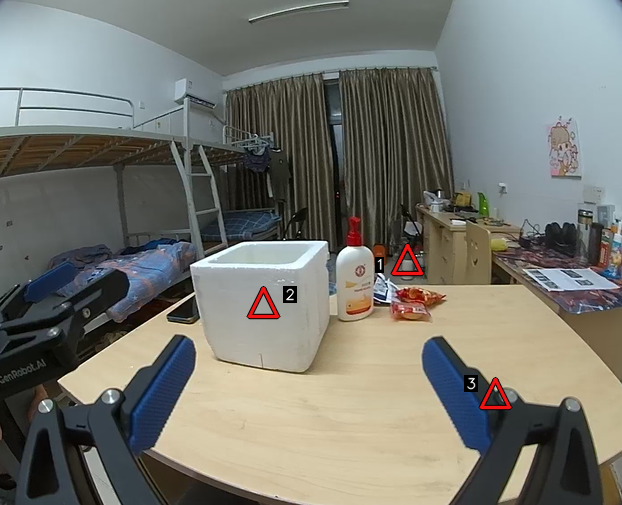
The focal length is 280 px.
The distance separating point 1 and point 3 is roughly 3.05 metres.
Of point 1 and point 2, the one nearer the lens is point 2.
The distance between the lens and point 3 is 0.07 metres.
